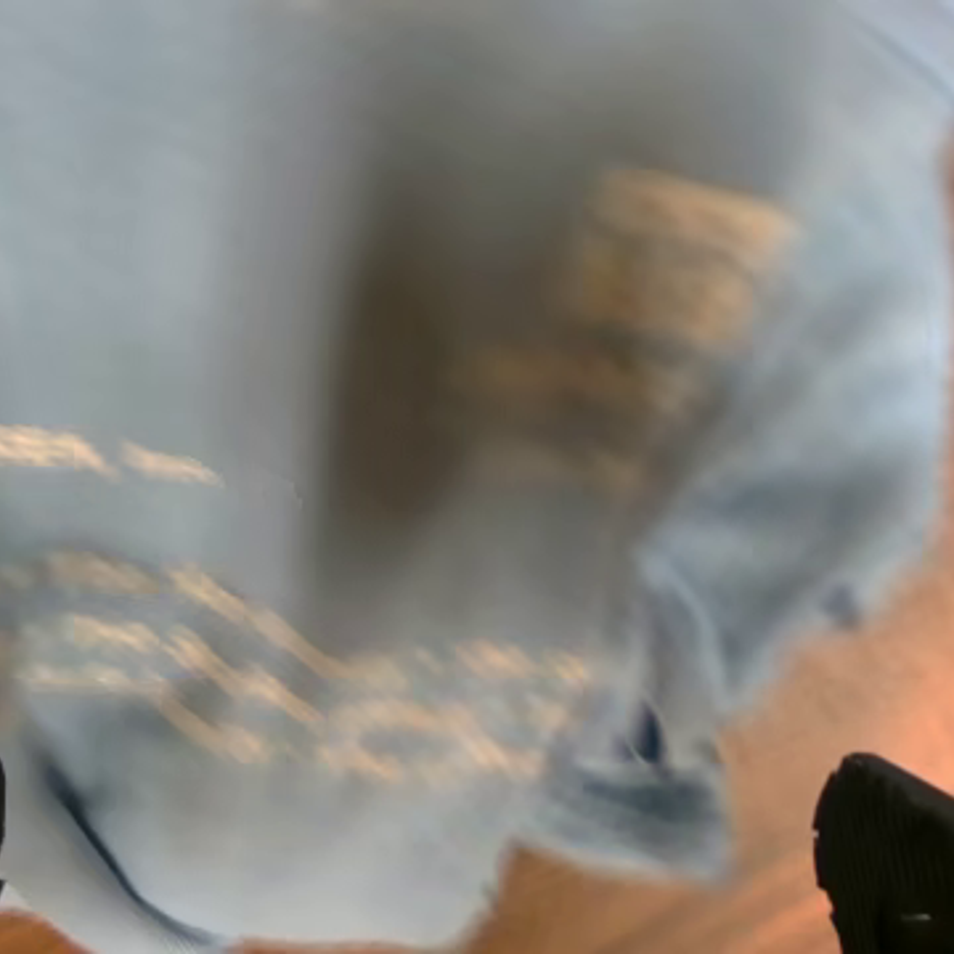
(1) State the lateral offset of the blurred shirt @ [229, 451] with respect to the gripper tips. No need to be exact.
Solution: Left by 0.03 meters
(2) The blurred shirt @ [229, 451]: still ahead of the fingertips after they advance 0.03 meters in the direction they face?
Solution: Yes
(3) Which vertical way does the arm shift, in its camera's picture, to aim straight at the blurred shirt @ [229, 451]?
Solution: Up
